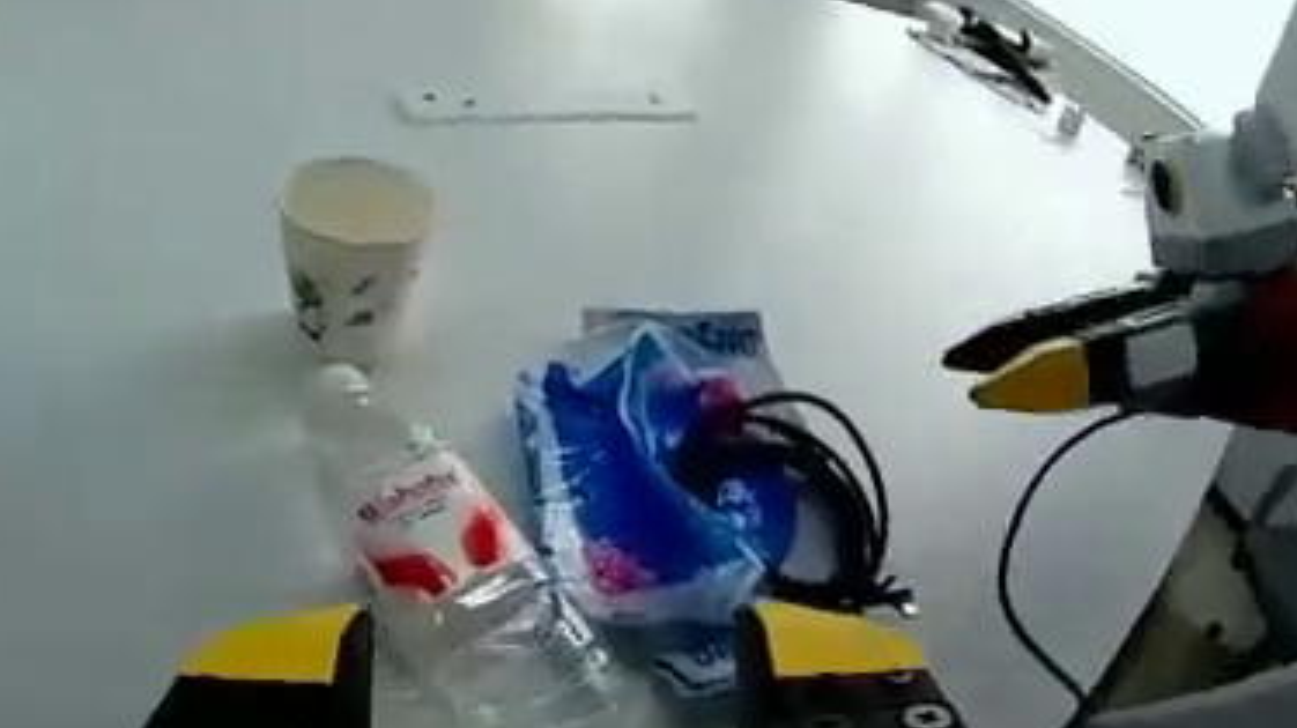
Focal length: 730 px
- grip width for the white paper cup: 60 mm
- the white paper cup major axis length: 90 mm
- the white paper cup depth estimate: 325 mm
